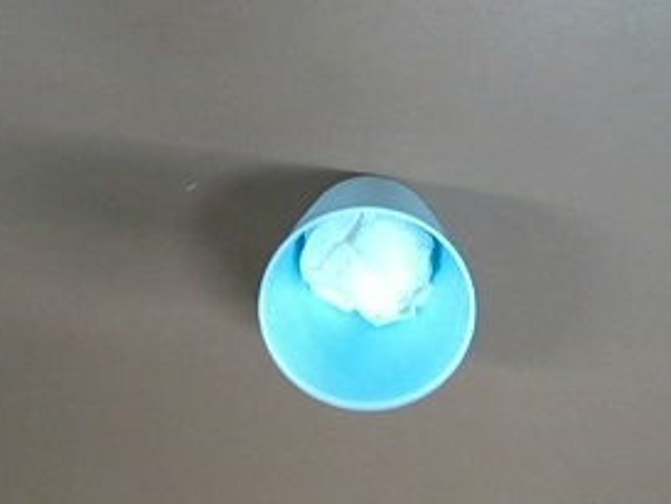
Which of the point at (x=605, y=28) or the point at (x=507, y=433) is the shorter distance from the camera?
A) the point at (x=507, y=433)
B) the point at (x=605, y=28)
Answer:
B
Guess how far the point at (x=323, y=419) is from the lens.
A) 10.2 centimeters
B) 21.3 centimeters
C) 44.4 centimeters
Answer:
C
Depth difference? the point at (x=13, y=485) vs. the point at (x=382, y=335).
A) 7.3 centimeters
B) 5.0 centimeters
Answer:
A
